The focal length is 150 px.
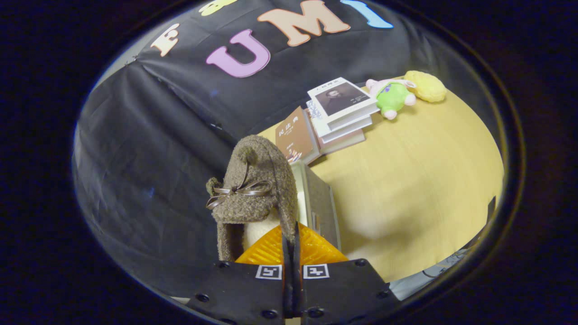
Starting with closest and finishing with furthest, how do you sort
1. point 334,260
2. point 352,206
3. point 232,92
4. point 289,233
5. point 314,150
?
point 334,260
point 289,233
point 352,206
point 314,150
point 232,92

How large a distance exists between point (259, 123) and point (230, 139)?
230 millimetres

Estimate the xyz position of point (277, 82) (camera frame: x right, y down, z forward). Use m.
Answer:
(-0.085, -0.540, 0.681)

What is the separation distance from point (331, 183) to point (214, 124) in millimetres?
839

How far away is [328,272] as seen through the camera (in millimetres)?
61

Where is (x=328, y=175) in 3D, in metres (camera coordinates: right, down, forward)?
(0.105, 0.025, 0.425)

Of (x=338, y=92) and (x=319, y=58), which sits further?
(x=319, y=58)

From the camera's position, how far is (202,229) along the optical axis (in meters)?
0.588

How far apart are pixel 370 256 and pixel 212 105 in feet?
3.527

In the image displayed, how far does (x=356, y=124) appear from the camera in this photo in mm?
382

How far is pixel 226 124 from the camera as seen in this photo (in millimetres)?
865

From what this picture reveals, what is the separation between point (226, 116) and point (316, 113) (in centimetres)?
62.4

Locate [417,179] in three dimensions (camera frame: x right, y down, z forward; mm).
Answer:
(311, 32, 272)

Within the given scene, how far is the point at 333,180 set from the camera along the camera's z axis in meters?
0.410

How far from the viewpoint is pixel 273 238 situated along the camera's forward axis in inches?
4.46

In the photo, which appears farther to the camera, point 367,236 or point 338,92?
point 338,92

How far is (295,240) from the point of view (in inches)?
4.29

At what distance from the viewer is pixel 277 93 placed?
742 mm

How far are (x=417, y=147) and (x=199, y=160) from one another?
0.957 metres

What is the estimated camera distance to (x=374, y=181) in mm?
342

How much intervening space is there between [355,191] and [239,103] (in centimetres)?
81.2

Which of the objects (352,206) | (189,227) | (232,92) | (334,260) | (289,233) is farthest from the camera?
(232,92)

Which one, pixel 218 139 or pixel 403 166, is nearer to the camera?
pixel 403 166
